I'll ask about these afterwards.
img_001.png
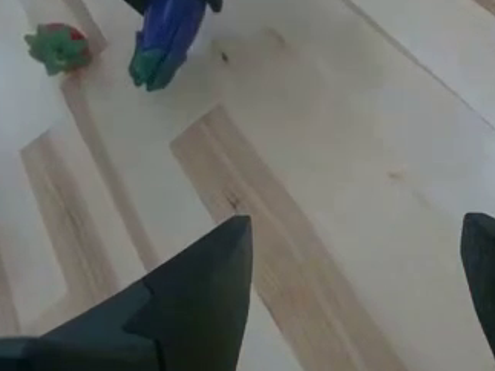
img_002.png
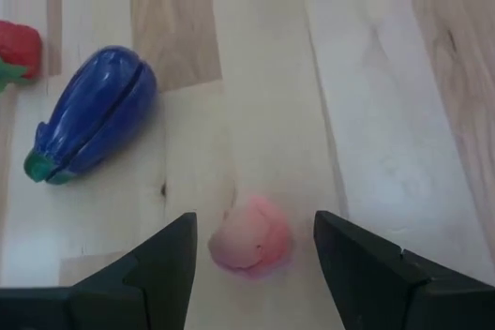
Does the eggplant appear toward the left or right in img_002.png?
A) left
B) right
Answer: A)
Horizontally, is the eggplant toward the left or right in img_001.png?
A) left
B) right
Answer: A)
